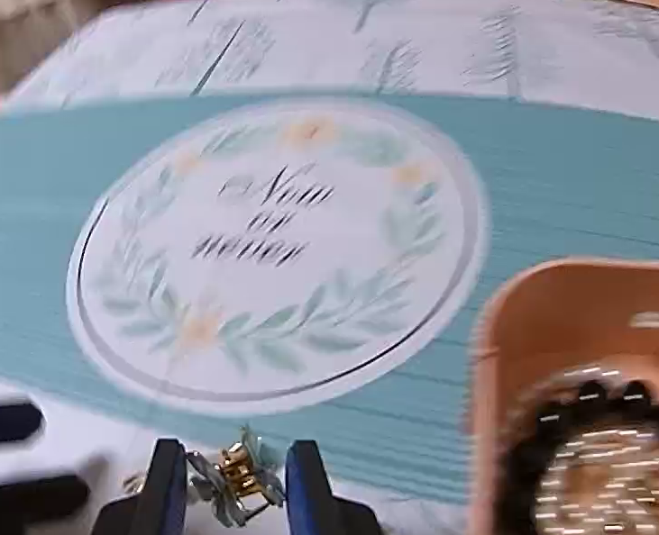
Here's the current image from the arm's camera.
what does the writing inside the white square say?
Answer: the writing is in a white oval, not a square, and it says "now or never".
How far from the camera would you say the surface at (496, 201) is, in mm? No need to be exact.
Answer: ~244 millimeters.
What depth does the camera see the pink box @ (657, 287) at, in mm? No need to be exact.
Answer: ~153 millimeters.
The surface at (444, 240): less than 180 millimeters from camera? (yes/no)
Answer: No.
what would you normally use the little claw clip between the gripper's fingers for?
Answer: it's normally used to hold hair in place.
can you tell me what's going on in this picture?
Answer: a gripper is holding a small green and gold claw clip over a printed teal and white surface, next to an orange-pink bin with black and shiny beaded-looking things in it.
